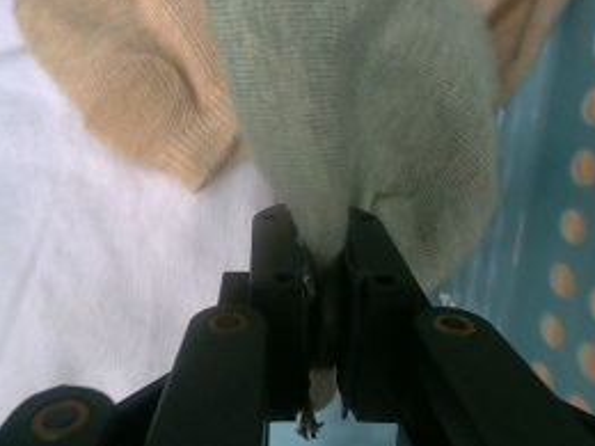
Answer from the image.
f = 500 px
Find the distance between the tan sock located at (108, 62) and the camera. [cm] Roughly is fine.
11
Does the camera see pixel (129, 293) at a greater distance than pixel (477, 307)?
No
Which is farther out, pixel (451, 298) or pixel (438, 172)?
pixel (451, 298)
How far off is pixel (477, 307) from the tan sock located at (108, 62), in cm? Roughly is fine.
13
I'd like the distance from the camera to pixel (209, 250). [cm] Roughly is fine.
13
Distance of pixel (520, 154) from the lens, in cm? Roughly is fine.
14
